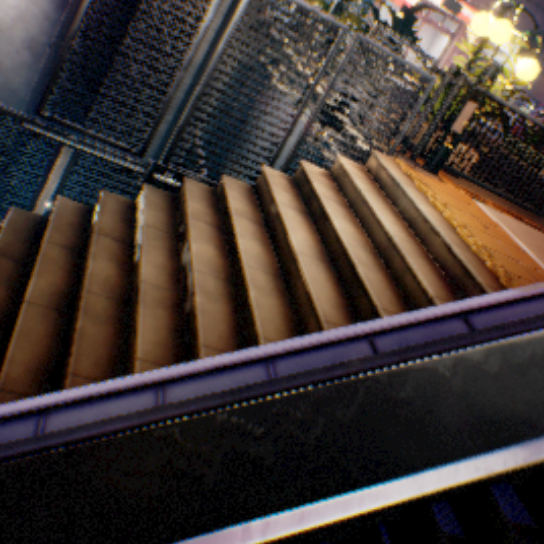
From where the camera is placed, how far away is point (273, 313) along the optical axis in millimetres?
5155

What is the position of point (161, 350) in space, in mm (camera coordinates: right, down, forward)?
(-748, 528, 4912)

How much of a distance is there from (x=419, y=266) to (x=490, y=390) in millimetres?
1869

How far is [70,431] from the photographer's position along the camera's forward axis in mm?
3285

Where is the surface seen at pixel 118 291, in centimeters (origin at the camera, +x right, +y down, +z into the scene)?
(-123, 13, 575)

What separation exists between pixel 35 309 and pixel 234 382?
102 inches

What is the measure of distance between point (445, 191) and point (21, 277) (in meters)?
4.47

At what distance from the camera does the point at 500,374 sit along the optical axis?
352cm

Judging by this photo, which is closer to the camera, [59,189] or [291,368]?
[291,368]

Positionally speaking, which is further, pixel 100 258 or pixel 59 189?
pixel 59 189

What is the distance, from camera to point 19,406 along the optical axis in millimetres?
3541

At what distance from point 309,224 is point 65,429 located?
359 cm

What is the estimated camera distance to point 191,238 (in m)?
6.09

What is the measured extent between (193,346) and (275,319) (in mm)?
620

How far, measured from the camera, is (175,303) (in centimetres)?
552

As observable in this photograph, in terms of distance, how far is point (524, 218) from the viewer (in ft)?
28.1

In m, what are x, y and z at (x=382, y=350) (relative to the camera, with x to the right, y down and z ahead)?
(0.61, 0.41, 3.51)

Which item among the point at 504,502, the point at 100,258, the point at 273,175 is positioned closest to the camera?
the point at 504,502

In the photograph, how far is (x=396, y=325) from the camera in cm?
366

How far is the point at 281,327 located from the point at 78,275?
213cm

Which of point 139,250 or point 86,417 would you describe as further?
point 139,250

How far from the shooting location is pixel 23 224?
699 cm

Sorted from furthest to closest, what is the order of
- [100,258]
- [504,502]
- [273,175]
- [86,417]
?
[273,175] → [100,258] → [504,502] → [86,417]
